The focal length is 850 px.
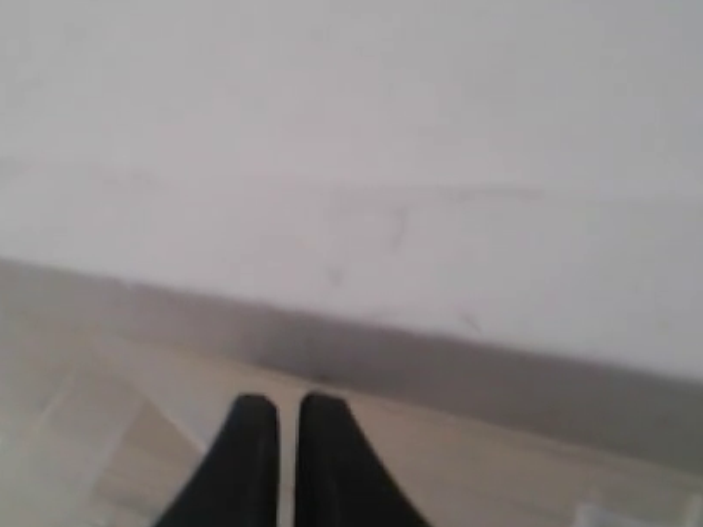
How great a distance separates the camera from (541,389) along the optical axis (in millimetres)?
90

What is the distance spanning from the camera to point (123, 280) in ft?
0.383

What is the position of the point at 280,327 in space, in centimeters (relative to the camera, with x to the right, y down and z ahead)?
(-0.9, 0.8, 10.5)

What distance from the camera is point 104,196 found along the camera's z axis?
0.430 ft

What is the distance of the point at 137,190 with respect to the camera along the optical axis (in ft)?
0.422

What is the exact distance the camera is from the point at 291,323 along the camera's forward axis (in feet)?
0.340

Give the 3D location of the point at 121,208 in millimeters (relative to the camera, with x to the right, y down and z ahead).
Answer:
(-35, -8, 127)

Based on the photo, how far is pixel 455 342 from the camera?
0.091 m

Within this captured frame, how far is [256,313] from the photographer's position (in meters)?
0.106

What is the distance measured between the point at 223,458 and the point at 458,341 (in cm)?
2.9

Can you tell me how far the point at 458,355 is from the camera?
0.302 feet

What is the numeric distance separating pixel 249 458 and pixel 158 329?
3.4 cm

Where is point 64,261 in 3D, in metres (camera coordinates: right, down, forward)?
(-0.042, 0.000, 0.123)

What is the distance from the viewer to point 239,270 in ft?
0.356
